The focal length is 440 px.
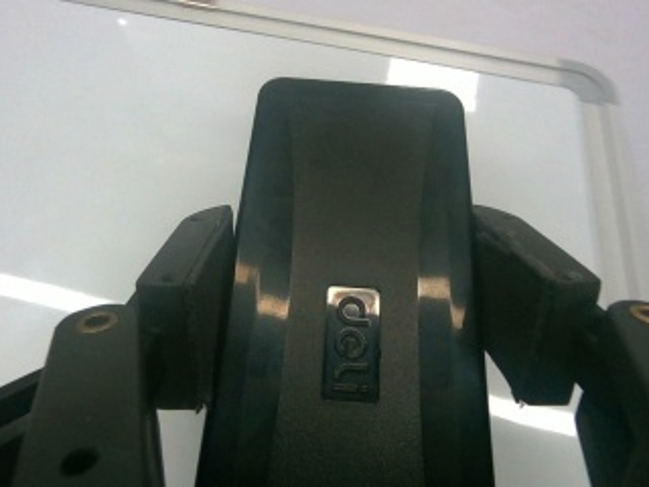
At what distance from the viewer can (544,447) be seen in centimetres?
13.9

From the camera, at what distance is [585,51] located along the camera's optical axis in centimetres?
24.0

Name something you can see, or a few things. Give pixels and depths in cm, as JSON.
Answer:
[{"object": "black eraser", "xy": [353, 203], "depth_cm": 8.6}, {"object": "whiteboard", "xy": [39, 153], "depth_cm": 17.7}]

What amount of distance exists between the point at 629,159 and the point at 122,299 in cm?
22.5

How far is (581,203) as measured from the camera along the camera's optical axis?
7.08 inches

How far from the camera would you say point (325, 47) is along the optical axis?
0.214 meters

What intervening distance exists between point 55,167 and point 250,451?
0.156 meters

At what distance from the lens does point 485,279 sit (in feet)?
0.273

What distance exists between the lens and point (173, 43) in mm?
210

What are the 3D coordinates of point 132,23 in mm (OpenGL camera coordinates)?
(-95, 109, -215)

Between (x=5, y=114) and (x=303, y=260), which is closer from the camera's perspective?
(x=303, y=260)

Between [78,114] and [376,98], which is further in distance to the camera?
[78,114]

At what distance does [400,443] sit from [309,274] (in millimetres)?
32

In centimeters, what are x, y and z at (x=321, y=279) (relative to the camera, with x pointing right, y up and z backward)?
(-0.1, -0.6, -8.0)

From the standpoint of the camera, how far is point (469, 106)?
20.2cm

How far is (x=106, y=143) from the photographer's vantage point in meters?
0.182

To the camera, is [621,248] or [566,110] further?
[566,110]

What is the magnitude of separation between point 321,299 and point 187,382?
1.03 inches
